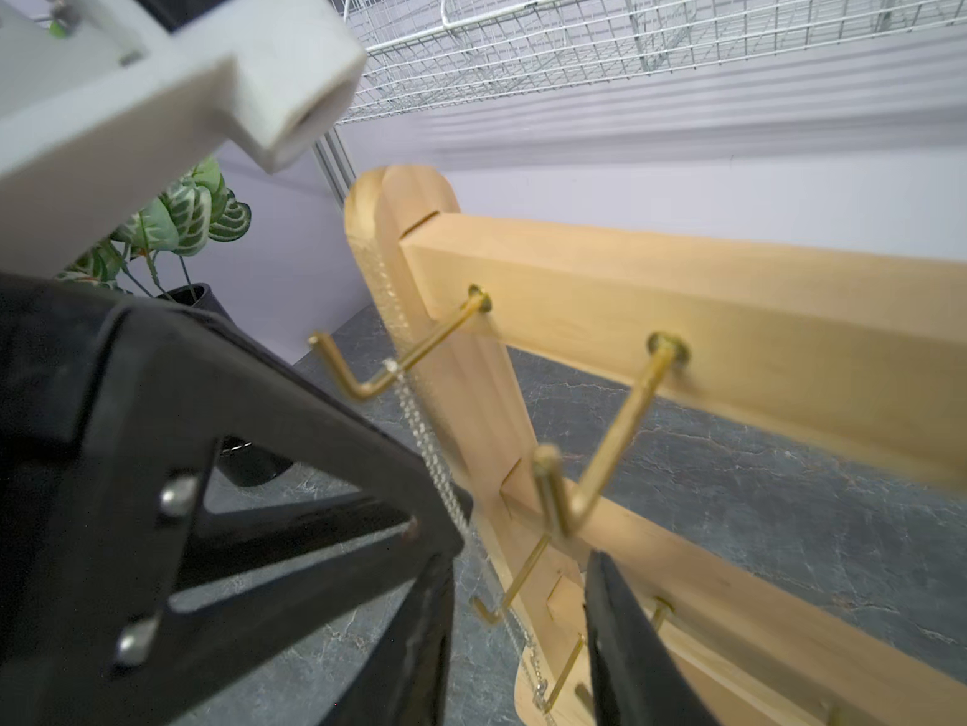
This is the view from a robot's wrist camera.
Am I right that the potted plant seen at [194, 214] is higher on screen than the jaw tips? yes
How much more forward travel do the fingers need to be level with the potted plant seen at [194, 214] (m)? 0.287 m
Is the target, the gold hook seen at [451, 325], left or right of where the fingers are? left
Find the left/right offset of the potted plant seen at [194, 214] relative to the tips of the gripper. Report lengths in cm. 26.6 cm to the left
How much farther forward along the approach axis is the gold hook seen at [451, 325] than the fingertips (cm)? 1.3 cm
